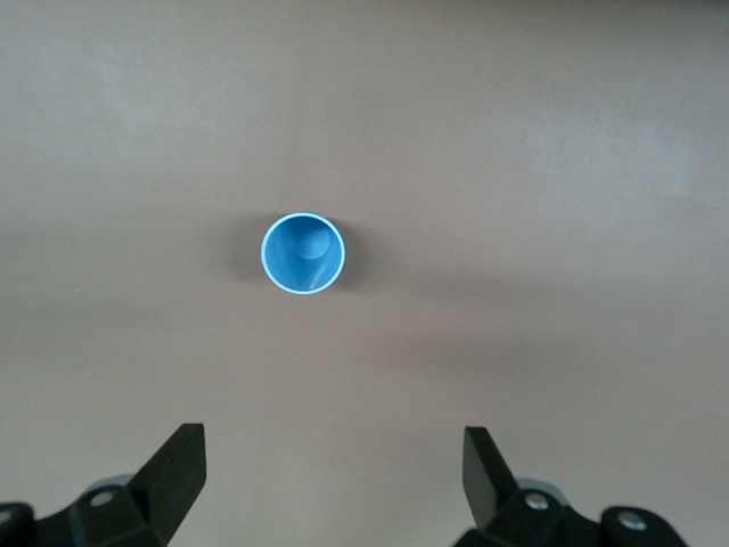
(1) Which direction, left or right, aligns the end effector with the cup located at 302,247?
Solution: left
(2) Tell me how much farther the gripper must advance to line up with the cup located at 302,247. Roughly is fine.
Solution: approximately 0.36 m
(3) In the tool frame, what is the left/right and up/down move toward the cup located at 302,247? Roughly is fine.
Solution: left: 0.06 m and up: 0.05 m
